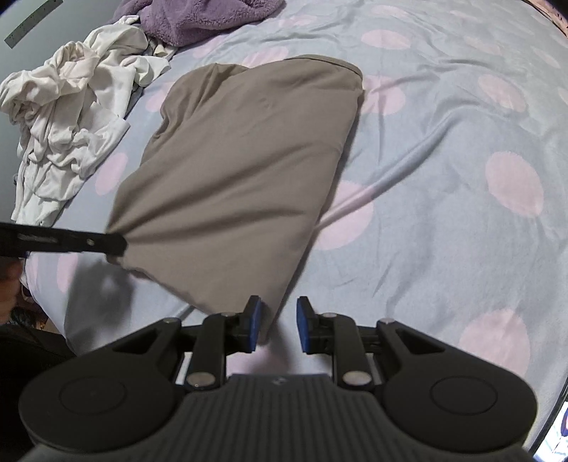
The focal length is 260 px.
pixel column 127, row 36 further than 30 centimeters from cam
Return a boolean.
true
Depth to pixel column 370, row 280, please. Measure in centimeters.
Maybe 19 centimeters.
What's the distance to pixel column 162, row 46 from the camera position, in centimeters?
It's roughly 44 centimeters from the lens.
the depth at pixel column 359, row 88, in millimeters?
240 millimeters or so.
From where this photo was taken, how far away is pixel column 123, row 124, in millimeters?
It's roughly 351 millimeters from the lens.
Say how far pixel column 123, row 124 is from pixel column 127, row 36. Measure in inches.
My estimate is 9 inches.
